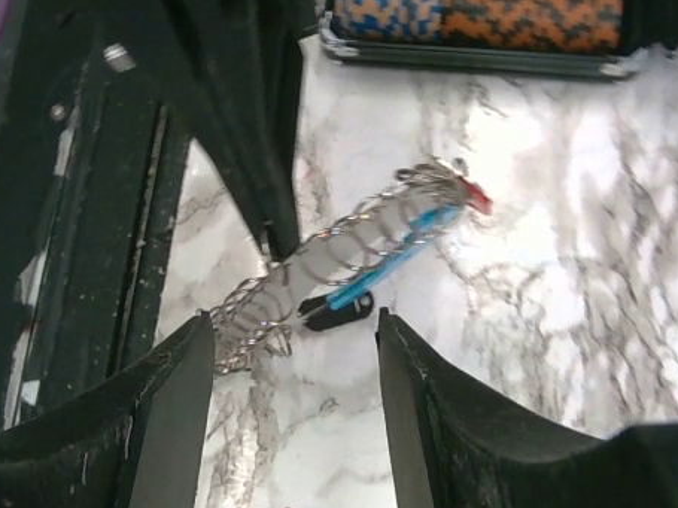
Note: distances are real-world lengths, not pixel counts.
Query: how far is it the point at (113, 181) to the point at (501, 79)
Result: approximately 11.2 inches
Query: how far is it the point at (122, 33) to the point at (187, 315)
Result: approximately 10.4 inches
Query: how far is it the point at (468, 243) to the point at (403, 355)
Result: approximately 10.8 inches
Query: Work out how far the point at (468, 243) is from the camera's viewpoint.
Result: approximately 15.0 inches
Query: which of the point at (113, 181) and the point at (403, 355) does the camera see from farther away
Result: the point at (113, 181)
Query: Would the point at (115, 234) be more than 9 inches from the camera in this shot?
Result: yes
